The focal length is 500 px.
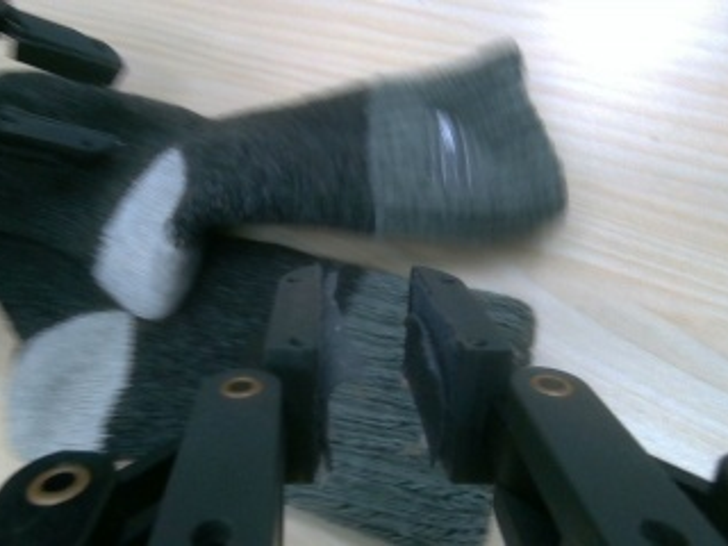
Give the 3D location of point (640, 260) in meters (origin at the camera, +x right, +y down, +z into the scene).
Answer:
(0.092, -0.004, 0.174)

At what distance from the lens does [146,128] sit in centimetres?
21.4

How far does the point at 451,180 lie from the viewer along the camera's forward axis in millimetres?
179

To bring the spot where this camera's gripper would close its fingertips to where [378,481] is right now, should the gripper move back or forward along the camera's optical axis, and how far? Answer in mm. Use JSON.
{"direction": "forward", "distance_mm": 42}

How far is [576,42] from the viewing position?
0.214m

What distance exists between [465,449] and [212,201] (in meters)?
0.133

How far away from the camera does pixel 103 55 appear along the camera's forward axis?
0.198m

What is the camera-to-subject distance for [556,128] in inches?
7.87

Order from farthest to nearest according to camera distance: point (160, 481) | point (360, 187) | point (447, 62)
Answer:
point (447, 62) → point (360, 187) → point (160, 481)

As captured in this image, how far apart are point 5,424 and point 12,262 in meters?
0.070

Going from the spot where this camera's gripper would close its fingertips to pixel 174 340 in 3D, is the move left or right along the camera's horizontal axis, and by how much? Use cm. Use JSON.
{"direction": "left", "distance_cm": 7.2}

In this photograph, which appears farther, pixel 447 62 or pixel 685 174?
pixel 447 62

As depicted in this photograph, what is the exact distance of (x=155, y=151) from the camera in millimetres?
199

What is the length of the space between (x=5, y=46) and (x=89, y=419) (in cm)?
26.6

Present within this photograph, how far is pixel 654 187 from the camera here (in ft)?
0.603

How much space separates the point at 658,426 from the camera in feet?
0.503

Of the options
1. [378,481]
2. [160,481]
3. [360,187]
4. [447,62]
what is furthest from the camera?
[447,62]

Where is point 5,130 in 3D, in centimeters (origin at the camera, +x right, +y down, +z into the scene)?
(-13.5, -5.4, 17.3)

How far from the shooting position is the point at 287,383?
0.073 metres

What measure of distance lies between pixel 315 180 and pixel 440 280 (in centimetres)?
9.5

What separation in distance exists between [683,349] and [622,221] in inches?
1.84

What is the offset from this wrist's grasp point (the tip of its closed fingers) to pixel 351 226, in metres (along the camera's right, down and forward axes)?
(-0.004, -0.024, 0.075)

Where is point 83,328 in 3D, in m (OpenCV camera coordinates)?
(-0.114, 0.023, 0.191)

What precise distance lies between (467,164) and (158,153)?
0.403 feet

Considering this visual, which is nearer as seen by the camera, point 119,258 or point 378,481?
point 378,481

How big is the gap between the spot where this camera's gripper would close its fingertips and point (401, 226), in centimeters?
7.6

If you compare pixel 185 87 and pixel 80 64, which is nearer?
pixel 80 64
